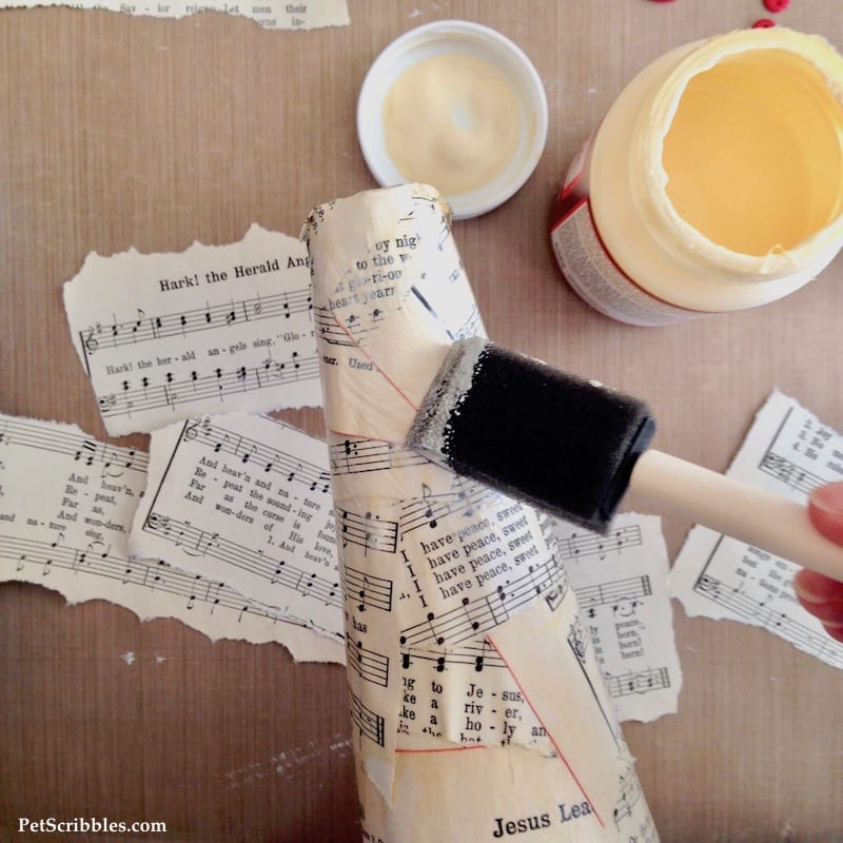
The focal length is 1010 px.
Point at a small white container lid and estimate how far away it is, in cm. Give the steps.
Location: (463, 45)
Endpoints: (374, 62), (541, 153)
Size in the image = sqrt((541 - 374)^2 + (153 - 62)^2) = 190 px
True size: about 6.8 cm
Distance from the camera = focal length * true size / size in the image = 1010 * 6.8 / 190 = 36.1 cm
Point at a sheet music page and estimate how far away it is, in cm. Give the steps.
Location: (195, 331)
Endpoints: (75, 344), (311, 318)
Size in the image = sqrt((311 - 75)^2 + (344 - 318)^2) = 237 px
True size: about 8.9 cm
Distance from the camera = focal length * true size / size in the image = 1010 * 8.9 / 237 = 37.9 cm
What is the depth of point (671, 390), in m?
0.38
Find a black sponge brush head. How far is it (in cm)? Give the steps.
Location: (533, 432)
Endpoints: (428, 392), (630, 470)
Size in the image = sqrt((630 - 428)^2 + (470 - 392)^2) = 217 px
True size: about 6.0 cm
Distance from the camera = focal length * true size / size in the image = 1010 * 6.0 / 217 = 27.9 cm
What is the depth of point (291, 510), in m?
0.38
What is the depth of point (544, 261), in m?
0.38
